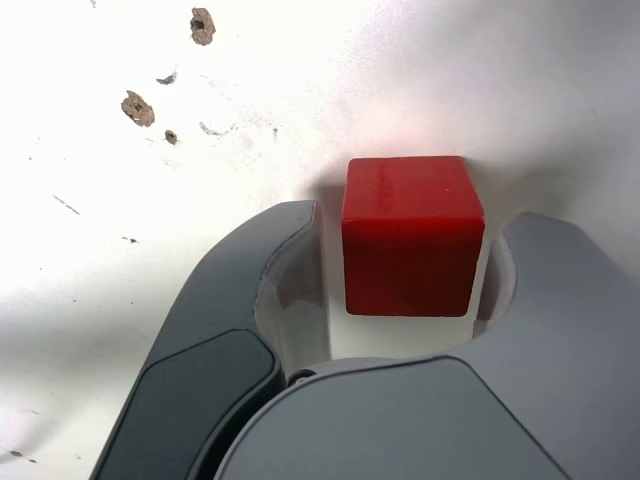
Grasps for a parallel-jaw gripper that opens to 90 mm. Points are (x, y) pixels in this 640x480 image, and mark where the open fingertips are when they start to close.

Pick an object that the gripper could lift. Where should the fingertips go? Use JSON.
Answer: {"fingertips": [[324, 219], [492, 217]]}

